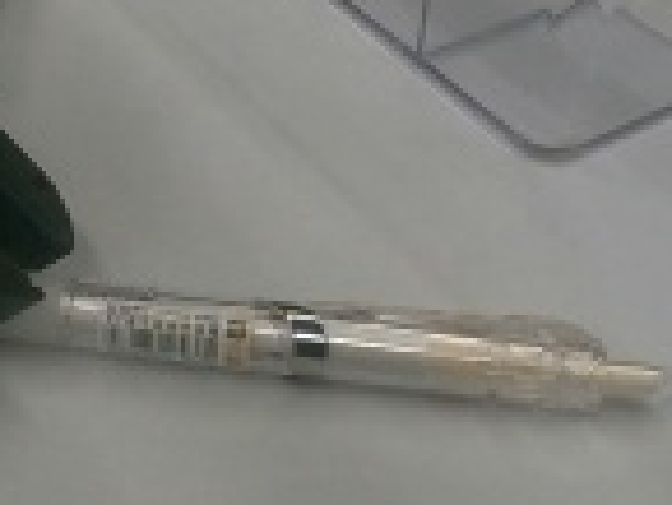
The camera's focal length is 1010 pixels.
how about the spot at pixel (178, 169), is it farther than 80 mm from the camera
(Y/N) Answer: Y
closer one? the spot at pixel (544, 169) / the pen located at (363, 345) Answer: pen located at (363, 345)
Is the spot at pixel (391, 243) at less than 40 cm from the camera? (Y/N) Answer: Y
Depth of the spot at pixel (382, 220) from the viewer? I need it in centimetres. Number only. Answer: 19.4
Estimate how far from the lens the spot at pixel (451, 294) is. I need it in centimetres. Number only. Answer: 18.2
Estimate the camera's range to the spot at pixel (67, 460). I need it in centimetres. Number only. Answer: 15.1
